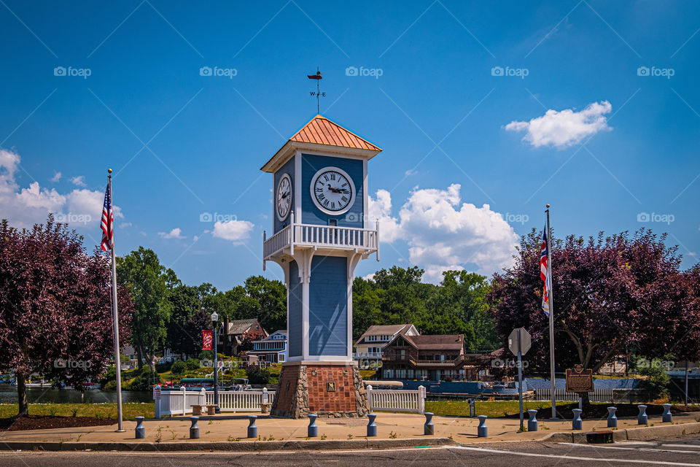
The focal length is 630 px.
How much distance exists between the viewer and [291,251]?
24.9 meters

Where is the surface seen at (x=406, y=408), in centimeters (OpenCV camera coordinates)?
(256, 794, 2839)

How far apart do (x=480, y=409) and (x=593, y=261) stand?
34.9 ft

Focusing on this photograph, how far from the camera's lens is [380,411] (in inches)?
1132

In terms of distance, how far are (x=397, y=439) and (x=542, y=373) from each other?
1591 cm

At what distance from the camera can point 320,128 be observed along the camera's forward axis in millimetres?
27594

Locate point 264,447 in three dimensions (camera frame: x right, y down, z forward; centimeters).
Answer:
(-217, 542, 1589)

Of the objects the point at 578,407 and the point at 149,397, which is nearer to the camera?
the point at 578,407

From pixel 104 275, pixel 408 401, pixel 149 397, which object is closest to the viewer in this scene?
pixel 104 275

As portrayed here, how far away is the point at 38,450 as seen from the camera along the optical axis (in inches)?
630

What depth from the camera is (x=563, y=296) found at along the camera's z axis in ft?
90.6

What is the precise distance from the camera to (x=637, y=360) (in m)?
57.0

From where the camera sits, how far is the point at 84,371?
76.0 ft

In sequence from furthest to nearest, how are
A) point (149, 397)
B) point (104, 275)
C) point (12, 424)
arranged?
point (149, 397) → point (104, 275) → point (12, 424)

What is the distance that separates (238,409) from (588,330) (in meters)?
16.1

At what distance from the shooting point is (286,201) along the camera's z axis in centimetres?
2717

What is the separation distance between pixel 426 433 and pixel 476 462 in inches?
181

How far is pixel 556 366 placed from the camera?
30078 mm

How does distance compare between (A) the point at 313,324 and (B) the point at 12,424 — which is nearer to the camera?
(B) the point at 12,424

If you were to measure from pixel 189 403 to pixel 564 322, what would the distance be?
17340mm

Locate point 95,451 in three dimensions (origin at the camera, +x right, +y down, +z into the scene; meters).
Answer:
(-6.38, 5.47, 15.75)

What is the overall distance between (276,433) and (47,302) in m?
9.04
